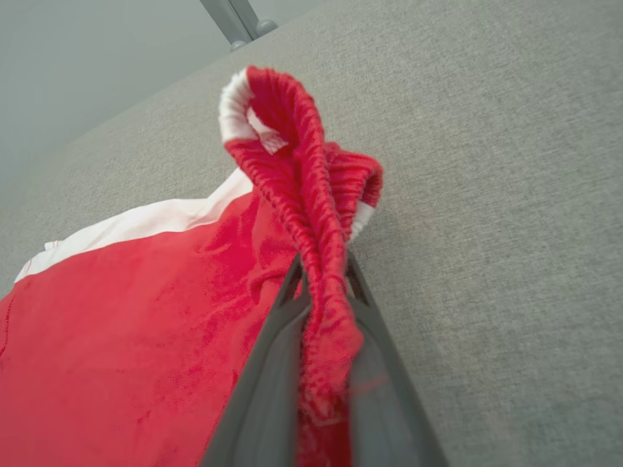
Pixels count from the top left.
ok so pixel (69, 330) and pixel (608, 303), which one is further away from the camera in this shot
pixel (69, 330)
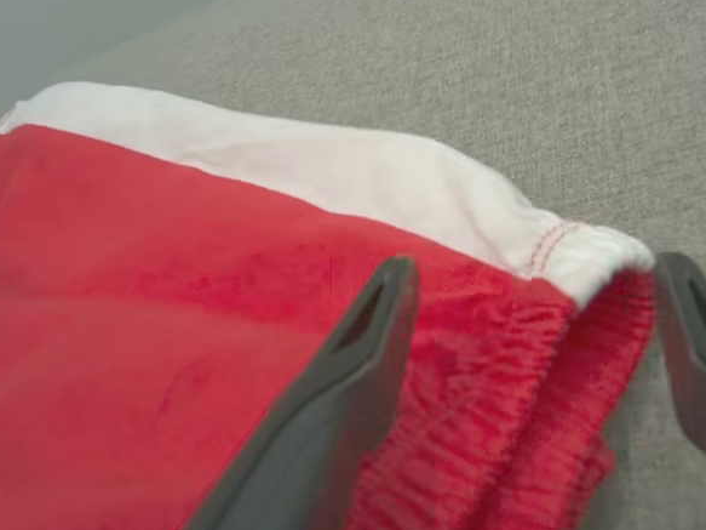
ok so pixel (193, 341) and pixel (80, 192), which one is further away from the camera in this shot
pixel (80, 192)
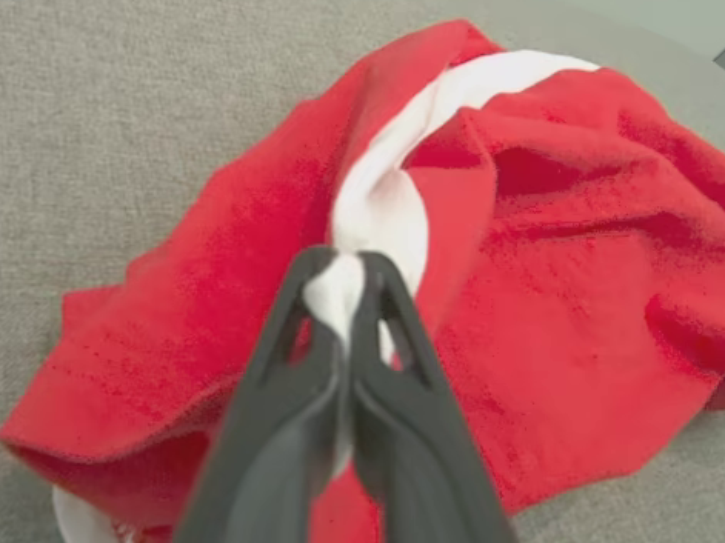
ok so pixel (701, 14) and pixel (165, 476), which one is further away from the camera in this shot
pixel (701, 14)
